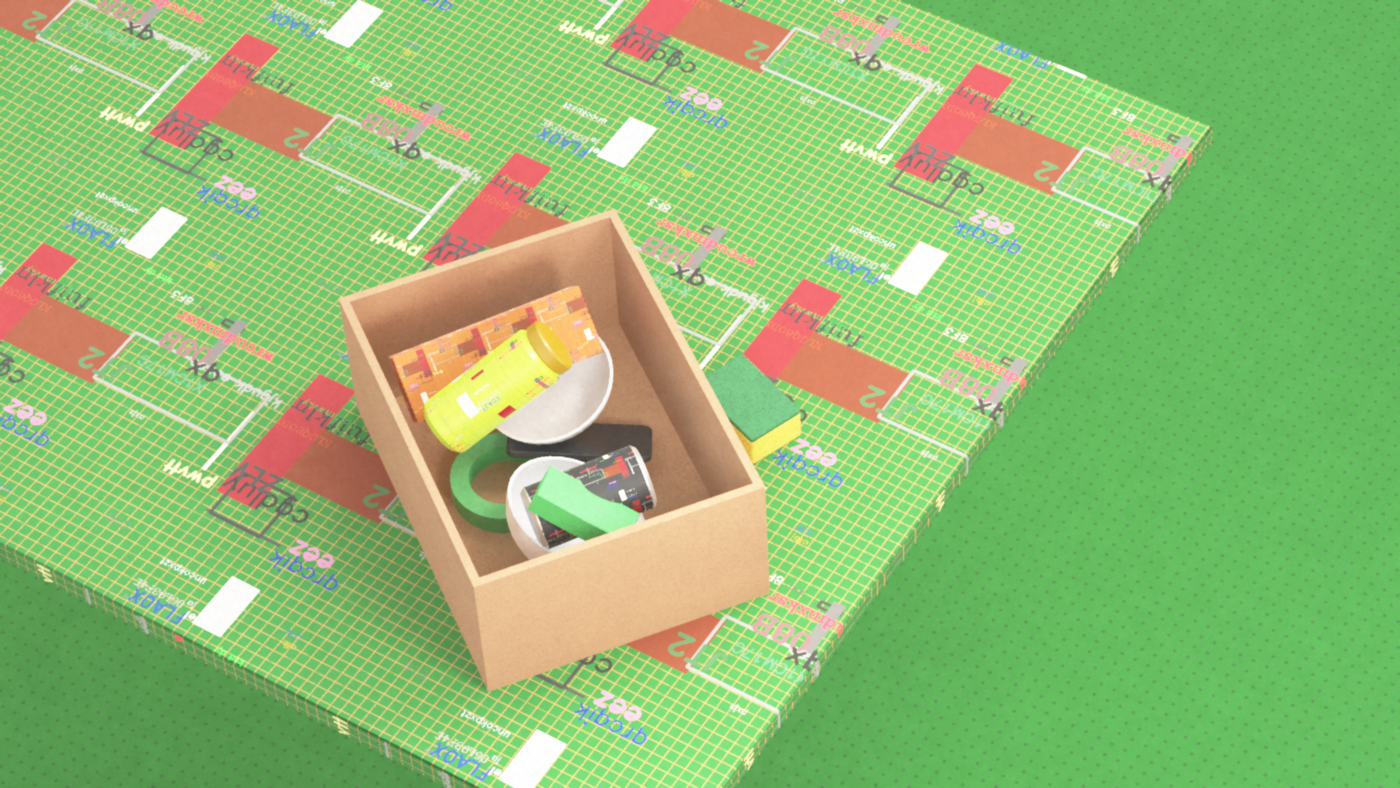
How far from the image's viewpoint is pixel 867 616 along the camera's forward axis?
507.6 centimetres

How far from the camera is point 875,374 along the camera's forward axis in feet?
13.62

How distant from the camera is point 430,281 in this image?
4043 millimetres

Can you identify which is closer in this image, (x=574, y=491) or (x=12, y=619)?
(x=574, y=491)

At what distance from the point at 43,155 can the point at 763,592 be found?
1.01 m

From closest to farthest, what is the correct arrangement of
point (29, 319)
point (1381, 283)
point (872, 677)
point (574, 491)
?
point (574, 491) < point (29, 319) < point (872, 677) < point (1381, 283)

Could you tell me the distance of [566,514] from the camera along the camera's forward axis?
12.680 ft

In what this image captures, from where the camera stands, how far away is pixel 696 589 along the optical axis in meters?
3.92

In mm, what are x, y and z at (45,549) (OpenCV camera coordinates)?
(-666, 158, 4046)

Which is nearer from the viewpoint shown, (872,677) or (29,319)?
(29,319)

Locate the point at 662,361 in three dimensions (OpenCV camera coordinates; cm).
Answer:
(-3.8, -3.3, 406.1)

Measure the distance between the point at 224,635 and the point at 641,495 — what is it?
0.45 metres

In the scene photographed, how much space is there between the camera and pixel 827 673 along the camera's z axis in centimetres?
502.1

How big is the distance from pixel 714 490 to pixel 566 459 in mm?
153

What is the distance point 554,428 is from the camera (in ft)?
13.34

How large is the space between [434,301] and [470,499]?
0.684ft

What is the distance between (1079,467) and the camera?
521.8 centimetres

